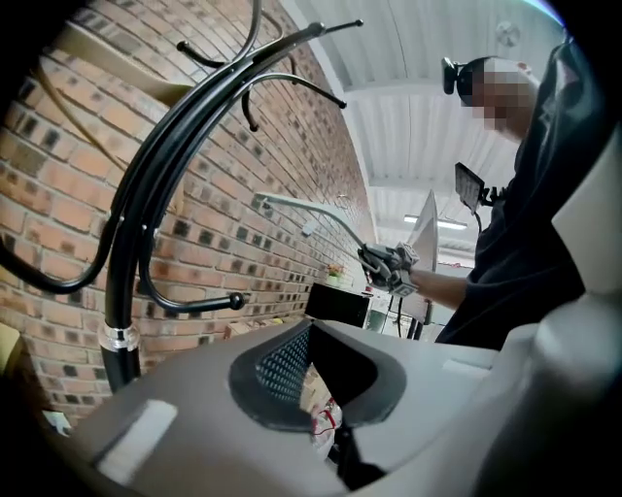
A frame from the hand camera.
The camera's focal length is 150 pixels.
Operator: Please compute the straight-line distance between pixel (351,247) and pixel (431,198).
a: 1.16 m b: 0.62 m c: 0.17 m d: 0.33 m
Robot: a
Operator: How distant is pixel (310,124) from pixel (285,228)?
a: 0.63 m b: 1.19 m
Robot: a
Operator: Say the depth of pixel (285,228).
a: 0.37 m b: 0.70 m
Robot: b
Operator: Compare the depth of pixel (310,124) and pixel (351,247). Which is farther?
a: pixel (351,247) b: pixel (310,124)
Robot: a
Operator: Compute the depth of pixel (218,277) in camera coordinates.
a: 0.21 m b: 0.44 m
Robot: b
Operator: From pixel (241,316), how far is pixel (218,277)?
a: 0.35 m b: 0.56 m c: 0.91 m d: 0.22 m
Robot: d
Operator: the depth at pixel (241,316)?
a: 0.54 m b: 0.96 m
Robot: a
